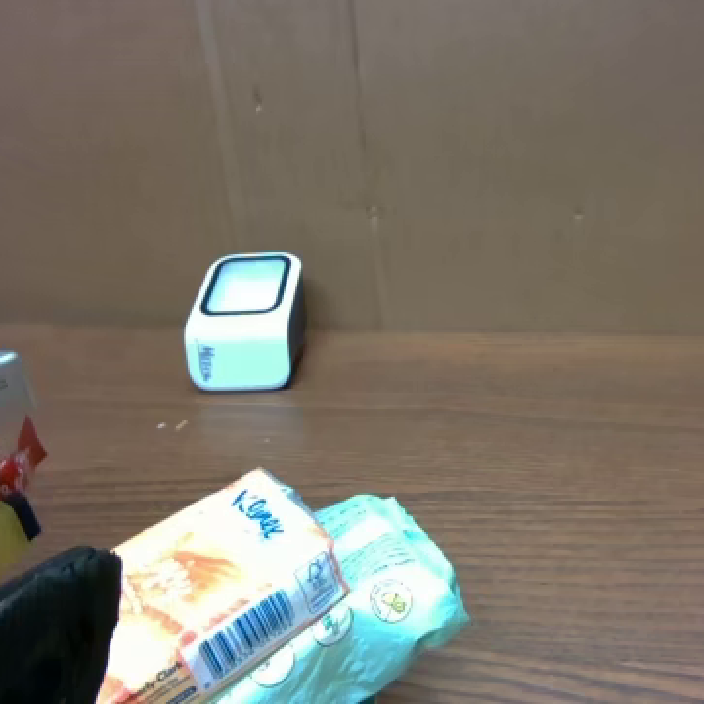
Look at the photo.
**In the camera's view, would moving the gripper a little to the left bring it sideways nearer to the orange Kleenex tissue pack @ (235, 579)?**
yes

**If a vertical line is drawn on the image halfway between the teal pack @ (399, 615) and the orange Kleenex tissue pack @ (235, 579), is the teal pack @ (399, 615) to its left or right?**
right

